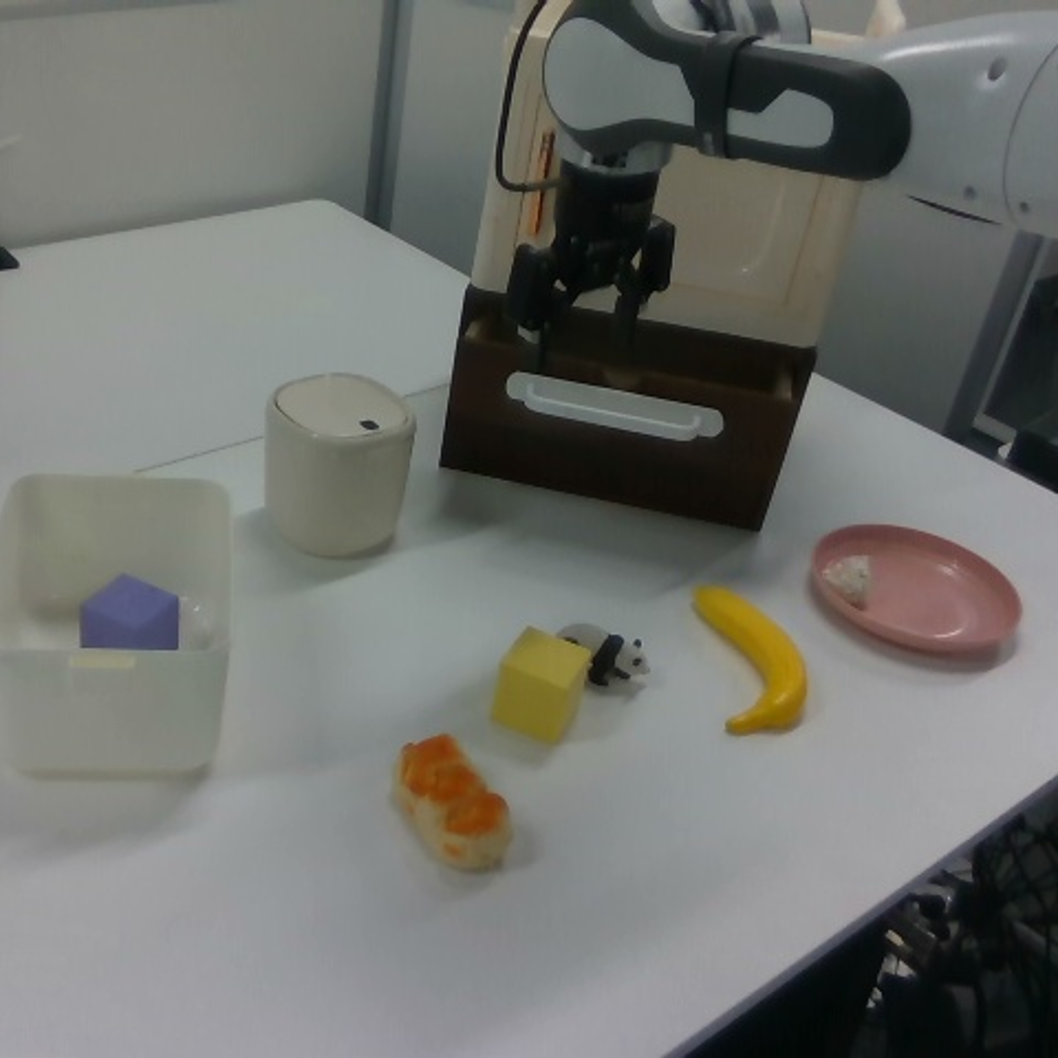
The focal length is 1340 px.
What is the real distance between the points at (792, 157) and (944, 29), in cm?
9.6
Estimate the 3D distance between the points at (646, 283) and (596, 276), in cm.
7.7
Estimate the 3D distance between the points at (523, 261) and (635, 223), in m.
0.088
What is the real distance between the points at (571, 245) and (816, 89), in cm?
32.2
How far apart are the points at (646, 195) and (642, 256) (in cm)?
10.5
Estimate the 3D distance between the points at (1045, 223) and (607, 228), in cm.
37.1
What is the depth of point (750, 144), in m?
0.759
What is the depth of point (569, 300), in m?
1.050
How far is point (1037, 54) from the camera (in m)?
0.663
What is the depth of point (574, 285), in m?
1.043
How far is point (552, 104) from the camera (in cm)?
85.7
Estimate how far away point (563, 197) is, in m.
1.018
